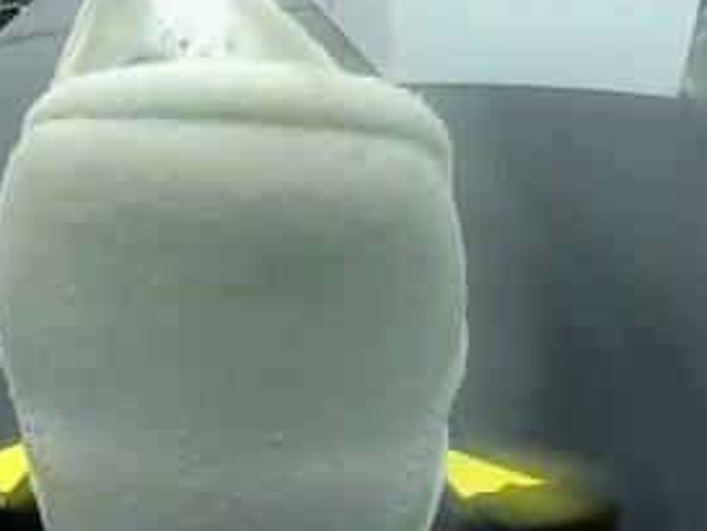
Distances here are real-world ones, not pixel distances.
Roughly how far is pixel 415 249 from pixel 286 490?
0.035 m

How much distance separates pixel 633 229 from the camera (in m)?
0.245

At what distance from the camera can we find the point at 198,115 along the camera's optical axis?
58mm

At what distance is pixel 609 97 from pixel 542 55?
71mm

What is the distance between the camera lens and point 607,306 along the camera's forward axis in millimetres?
201

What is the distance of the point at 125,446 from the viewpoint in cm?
6.2

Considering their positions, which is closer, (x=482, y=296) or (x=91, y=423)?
(x=91, y=423)

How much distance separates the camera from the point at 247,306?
60 millimetres

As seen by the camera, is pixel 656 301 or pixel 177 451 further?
pixel 656 301

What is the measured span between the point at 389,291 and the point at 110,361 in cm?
3.4

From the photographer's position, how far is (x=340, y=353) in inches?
2.53

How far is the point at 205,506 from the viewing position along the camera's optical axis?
65mm

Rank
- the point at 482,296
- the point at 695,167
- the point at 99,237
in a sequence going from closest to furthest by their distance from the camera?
the point at 99,237
the point at 482,296
the point at 695,167

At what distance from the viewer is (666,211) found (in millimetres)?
262

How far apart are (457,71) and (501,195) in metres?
0.151

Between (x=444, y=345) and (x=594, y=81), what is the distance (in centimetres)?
40.5

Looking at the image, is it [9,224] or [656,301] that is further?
[656,301]

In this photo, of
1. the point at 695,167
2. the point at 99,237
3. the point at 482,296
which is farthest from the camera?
the point at 695,167

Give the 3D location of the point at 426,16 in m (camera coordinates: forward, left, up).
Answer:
(0.336, -0.054, 0.163)

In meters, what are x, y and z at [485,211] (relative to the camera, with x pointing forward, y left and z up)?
(0.246, -0.061, 0.024)

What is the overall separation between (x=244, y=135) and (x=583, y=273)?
0.631 ft

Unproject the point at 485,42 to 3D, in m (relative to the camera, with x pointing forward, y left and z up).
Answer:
(0.357, -0.098, 0.154)

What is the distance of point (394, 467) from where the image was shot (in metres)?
0.071
